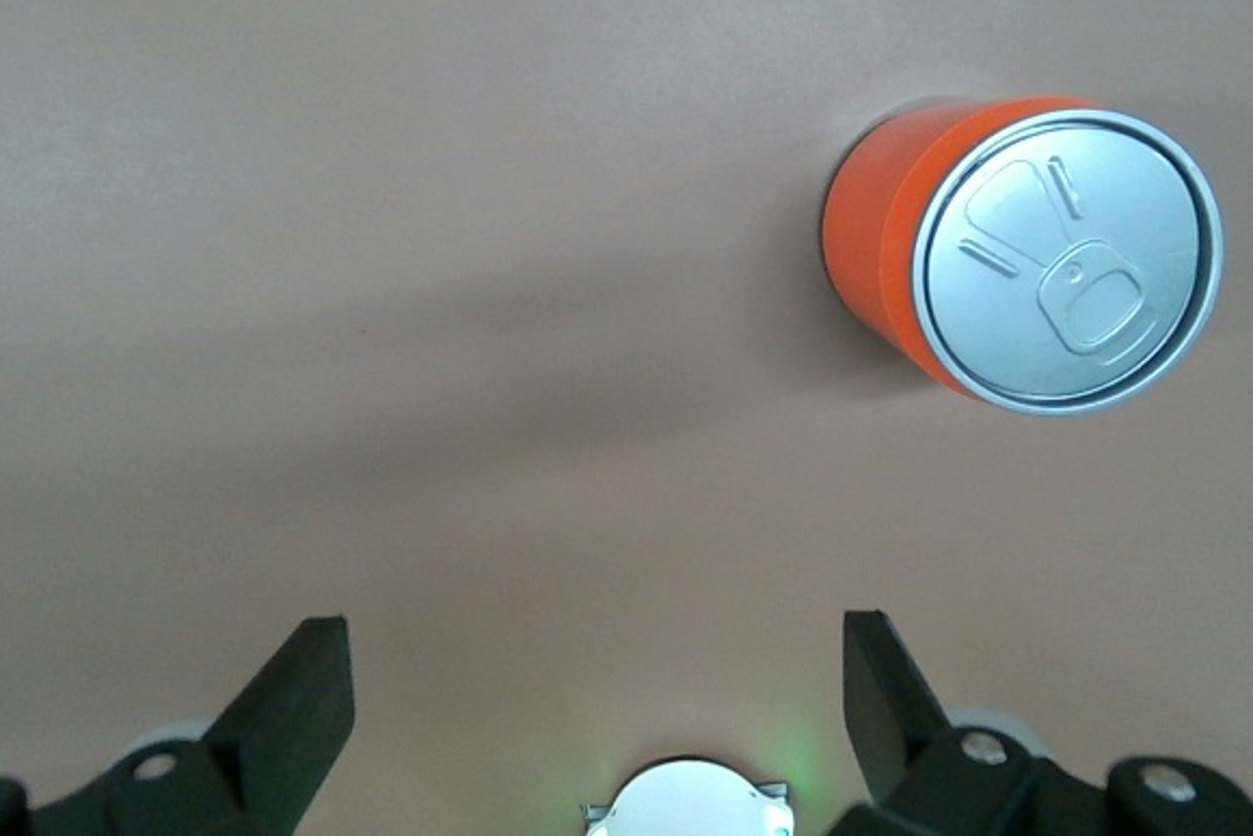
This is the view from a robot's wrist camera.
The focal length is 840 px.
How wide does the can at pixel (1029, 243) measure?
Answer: roughly 16.7 centimeters
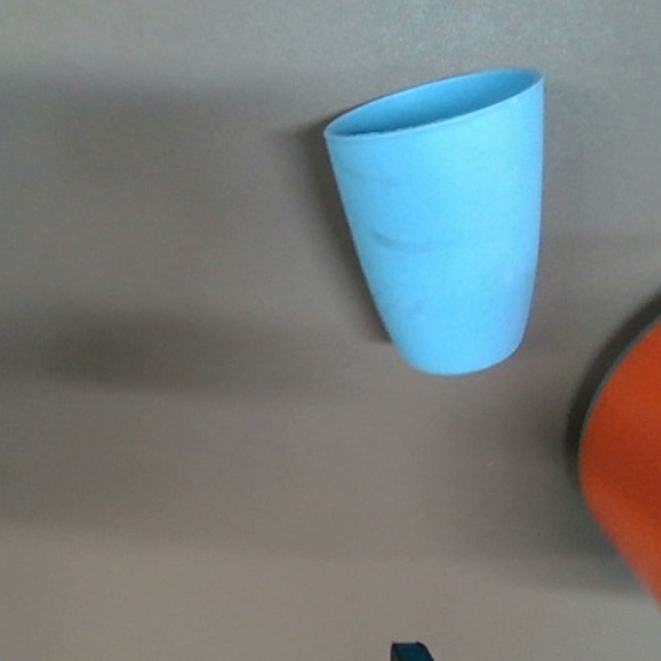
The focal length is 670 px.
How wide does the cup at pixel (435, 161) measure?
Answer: roughly 6.8 centimeters
